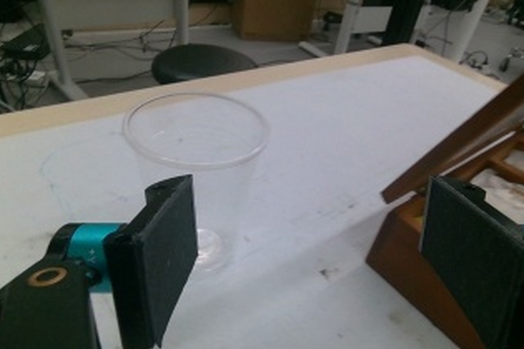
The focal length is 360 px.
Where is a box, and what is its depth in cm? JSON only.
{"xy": [268, 17], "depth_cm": 246.3}
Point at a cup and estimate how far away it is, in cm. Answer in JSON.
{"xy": [195, 133], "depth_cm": 20.8}
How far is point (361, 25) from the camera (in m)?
2.266
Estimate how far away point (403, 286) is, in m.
0.230
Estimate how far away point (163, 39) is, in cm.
228.3
